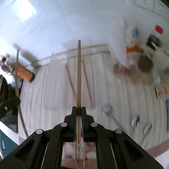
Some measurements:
### Going by depth from the camera, is the point at x=71, y=104 the nearer one relative to the point at x=55, y=151?
nope

### The point at x=41, y=104 vs the point at x=131, y=81: is the first one farther from the camera?
yep

### Compare the depth of the point at x=28, y=38 and the point at x=35, y=56. Which is farther?
point at x=35, y=56

### Is the point at x=143, y=77 more than 40 centimeters from where the picture was taken?
nope

